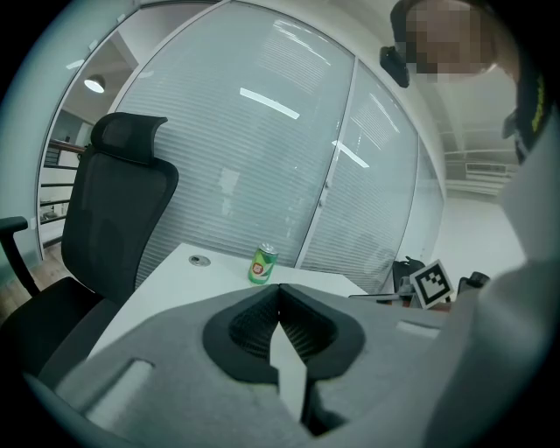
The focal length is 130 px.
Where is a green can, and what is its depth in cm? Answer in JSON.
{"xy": [265, 257], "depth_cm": 34.8}
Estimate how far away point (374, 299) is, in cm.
18.2
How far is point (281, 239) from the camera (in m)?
0.60
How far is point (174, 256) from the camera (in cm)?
31.6
